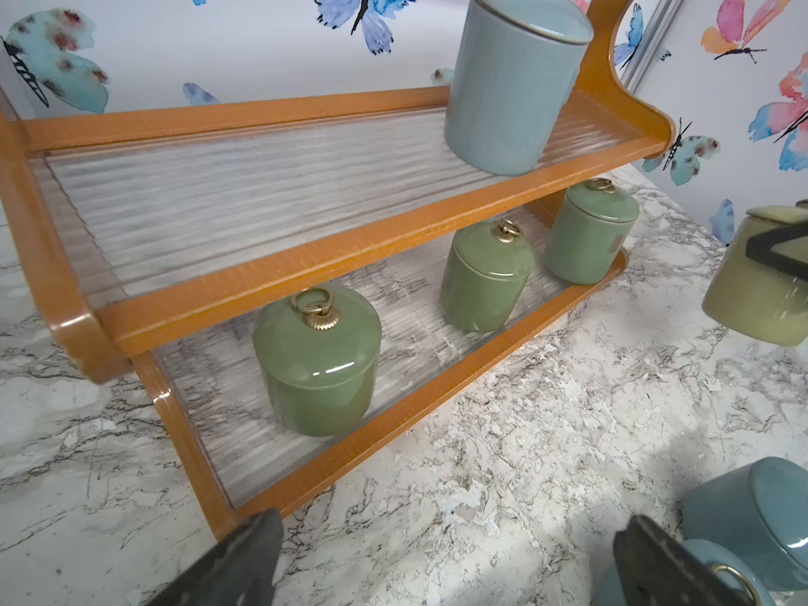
Query: Robot, how far are your fingertips from the pale yellow canister near (764, 287)?
A: 318 millimeters B: 217 millimeters
Result: A: 318 millimeters
